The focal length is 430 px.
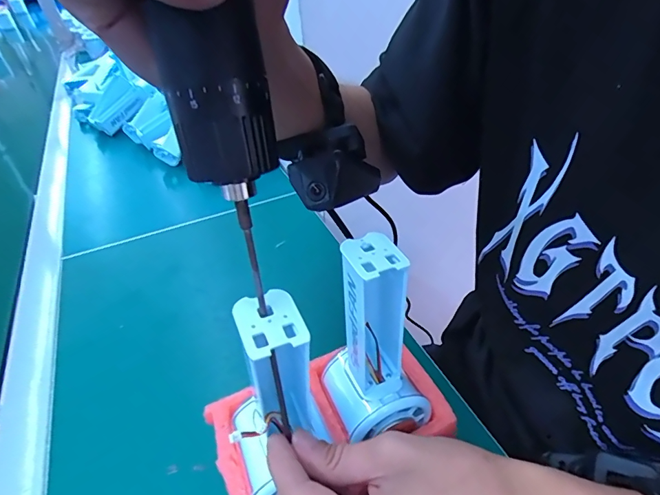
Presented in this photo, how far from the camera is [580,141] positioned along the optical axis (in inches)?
9.05

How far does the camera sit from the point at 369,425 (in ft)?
0.795

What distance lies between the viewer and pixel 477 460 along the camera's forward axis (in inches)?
6.95

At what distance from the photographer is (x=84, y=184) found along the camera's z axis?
67.4 cm

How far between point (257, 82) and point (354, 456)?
0.161 m

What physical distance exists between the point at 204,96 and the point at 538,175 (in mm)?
213

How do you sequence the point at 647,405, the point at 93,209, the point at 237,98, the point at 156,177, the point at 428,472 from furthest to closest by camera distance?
the point at 156,177 > the point at 93,209 > the point at 647,405 > the point at 428,472 > the point at 237,98

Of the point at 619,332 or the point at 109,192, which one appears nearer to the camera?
the point at 619,332

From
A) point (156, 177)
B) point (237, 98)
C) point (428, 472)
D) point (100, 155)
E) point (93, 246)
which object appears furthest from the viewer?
point (100, 155)

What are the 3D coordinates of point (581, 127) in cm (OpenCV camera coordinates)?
(13.3, -6.3, 22.8)

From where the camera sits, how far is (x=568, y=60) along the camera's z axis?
224 millimetres

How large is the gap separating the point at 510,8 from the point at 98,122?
2.565ft

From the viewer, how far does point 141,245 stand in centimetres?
52.6

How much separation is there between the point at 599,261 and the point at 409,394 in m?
0.134

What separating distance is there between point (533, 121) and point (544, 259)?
8.6 centimetres

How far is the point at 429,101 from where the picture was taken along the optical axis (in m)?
0.295

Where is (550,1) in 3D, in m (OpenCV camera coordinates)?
(0.111, -0.123, 0.222)

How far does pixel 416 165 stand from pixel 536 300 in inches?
5.02

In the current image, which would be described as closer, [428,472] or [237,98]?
[237,98]

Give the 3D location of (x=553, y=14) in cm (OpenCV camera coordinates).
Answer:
(11.3, -11.7, 22.2)

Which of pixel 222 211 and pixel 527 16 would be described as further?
pixel 222 211

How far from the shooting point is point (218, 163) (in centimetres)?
14.4

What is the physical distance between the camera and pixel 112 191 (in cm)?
65.5
